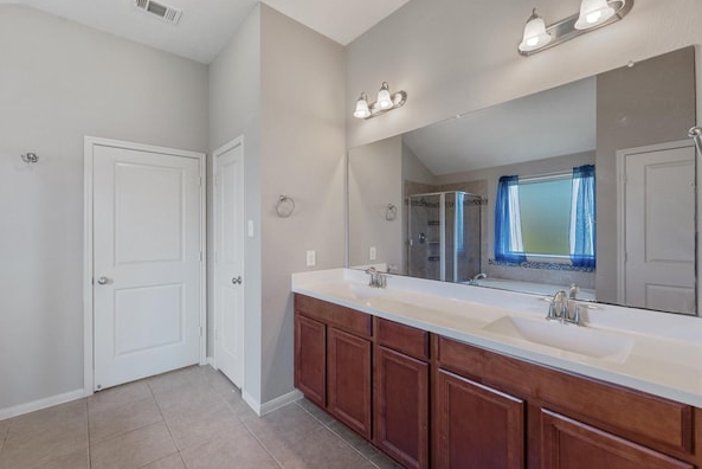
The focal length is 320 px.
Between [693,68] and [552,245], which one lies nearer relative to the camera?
[693,68]

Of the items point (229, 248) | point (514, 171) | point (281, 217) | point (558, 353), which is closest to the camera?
point (558, 353)

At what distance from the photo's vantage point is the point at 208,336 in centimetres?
315

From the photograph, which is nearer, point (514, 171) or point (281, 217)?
point (514, 171)

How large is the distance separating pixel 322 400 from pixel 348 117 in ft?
7.37

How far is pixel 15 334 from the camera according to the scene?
2.23 m

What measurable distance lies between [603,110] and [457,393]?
1449 millimetres

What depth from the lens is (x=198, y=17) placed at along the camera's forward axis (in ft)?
7.87

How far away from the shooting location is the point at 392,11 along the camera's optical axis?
7.69 feet

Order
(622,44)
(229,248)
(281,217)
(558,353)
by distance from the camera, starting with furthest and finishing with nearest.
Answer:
1. (229,248)
2. (281,217)
3. (622,44)
4. (558,353)

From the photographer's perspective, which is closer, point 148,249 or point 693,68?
point 693,68

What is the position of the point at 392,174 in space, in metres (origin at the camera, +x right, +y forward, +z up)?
(0.32, 2.46, 0.47)

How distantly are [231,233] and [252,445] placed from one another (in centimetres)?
159

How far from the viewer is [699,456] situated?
2.99ft

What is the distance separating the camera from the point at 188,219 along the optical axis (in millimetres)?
3013

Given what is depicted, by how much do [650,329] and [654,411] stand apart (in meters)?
0.53

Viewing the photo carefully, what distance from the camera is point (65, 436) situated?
2034 millimetres

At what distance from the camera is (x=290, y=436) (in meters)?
2.08

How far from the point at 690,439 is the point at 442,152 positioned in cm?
169

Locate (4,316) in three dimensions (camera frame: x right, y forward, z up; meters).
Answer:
(-2.47, 2.19, -0.58)

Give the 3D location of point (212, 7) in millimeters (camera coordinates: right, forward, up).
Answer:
(-1036, 2294, 1693)

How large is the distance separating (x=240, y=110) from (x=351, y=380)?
218cm

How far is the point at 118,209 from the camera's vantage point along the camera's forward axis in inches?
104
